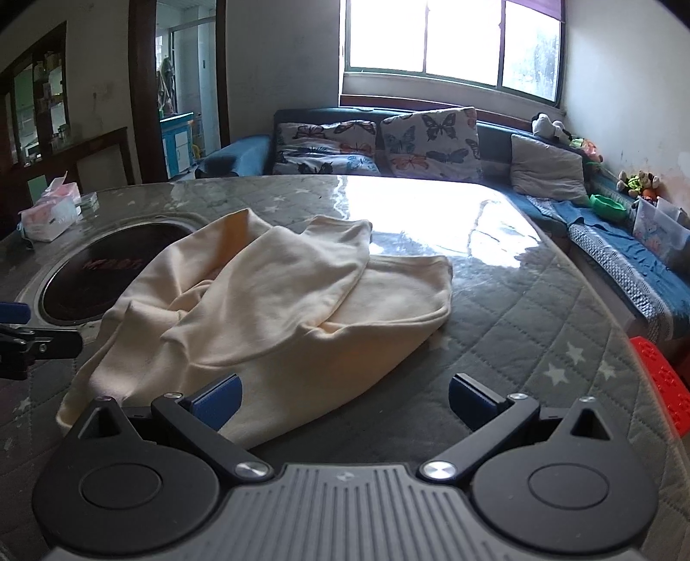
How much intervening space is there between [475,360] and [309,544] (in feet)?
0.69

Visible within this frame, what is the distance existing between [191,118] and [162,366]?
3.84 m

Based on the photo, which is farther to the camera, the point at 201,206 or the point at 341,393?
the point at 201,206

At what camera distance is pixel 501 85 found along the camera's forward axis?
2139mm

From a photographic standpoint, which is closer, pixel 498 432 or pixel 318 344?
pixel 498 432

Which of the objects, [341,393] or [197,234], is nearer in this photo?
[341,393]

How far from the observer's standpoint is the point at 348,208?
1.485ft

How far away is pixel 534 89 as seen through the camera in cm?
210.4

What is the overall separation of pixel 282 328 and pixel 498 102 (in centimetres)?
293.0

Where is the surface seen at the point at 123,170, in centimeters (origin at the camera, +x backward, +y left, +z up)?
(-202.6, 183.7, 106.9)

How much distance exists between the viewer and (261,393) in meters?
0.18

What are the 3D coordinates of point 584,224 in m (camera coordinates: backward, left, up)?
(-1.326, -1.272, 0.402)

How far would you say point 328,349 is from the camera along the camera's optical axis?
7.64 inches

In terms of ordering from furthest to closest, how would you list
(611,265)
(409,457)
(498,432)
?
1. (611,265)
2. (409,457)
3. (498,432)

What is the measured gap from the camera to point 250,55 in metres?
1.61

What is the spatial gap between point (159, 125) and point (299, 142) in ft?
4.80

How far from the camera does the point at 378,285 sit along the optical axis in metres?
0.29

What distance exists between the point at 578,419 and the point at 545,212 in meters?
1.77

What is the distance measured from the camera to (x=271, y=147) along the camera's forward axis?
5.787ft

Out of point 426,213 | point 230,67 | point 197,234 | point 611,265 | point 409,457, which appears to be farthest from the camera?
point 230,67

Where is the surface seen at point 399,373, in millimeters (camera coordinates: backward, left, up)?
(-215, -37, -51)

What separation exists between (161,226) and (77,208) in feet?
0.97

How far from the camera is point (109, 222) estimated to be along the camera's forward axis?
44.8 centimetres
